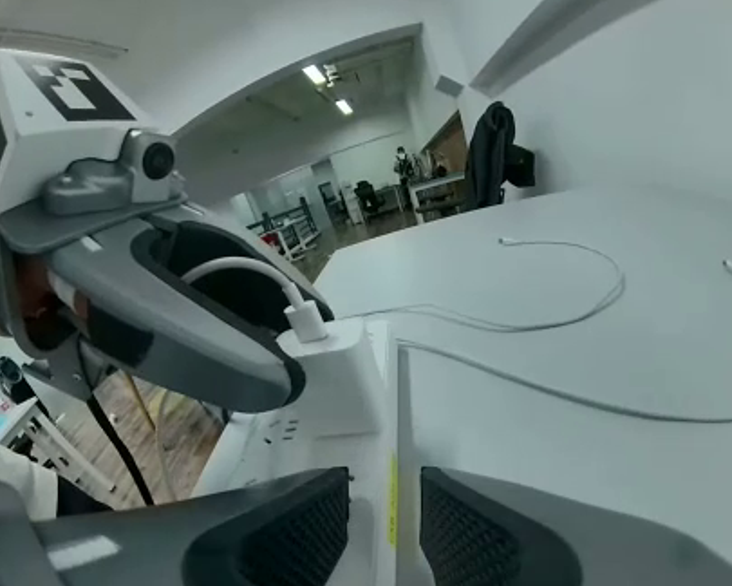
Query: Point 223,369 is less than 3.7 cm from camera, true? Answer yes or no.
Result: no
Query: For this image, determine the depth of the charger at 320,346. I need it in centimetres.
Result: around 11.3 cm
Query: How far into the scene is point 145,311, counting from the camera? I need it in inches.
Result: around 2.9 in
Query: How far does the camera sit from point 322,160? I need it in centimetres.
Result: around 552.9 cm
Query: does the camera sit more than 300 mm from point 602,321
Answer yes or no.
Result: no
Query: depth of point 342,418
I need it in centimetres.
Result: around 13.1 cm
